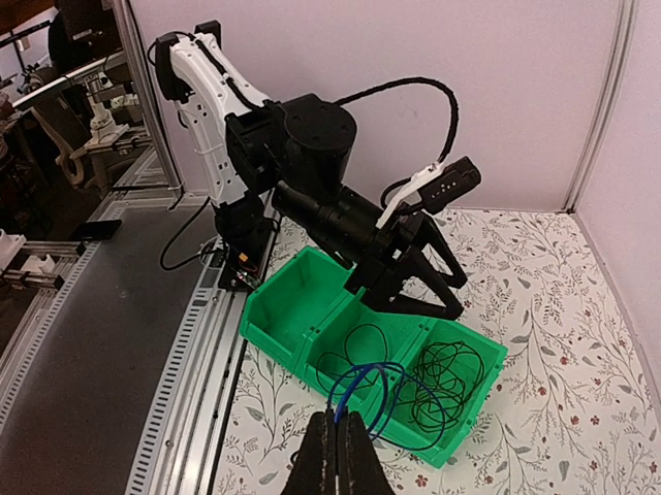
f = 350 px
Can you see whether the point at column 205, row 62 or the point at column 532, row 65 is farther from the camera? the point at column 532, row 65
Of the two, the point at column 570, row 237 and the point at column 551, row 466, which is closest to the camera? the point at column 551, row 466
Depth estimate for the green bin near column 275, row 352, please. 19.7 in
Give me the range from the camera to the point at column 335, row 227. 12.1 in
